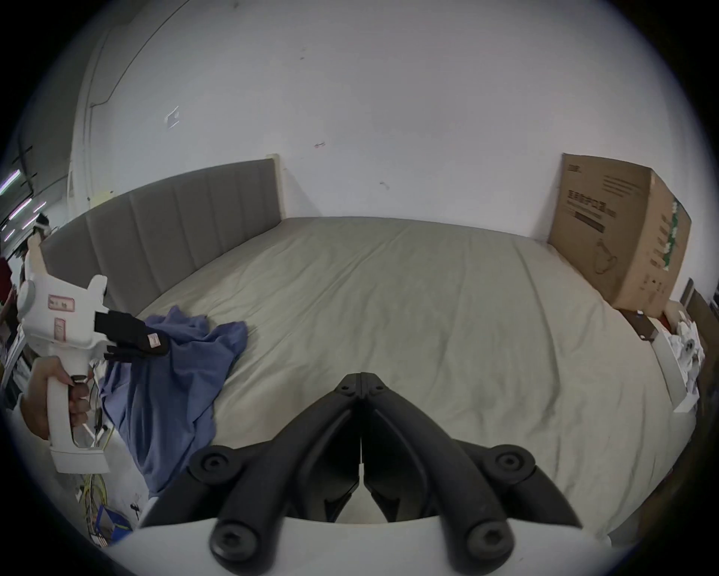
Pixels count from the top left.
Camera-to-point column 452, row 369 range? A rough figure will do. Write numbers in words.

eleven inches

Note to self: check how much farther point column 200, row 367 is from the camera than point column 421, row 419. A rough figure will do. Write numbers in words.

eight inches

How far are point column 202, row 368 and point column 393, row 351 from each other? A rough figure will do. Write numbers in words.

thirteen inches

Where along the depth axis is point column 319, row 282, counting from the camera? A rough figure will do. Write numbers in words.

twenty inches

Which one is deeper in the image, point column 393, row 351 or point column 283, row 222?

point column 283, row 222

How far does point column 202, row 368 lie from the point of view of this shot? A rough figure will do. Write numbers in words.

eleven inches

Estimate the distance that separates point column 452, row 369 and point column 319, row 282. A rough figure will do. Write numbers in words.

fourteen inches

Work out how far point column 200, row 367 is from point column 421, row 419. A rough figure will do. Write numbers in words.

fourteen inches

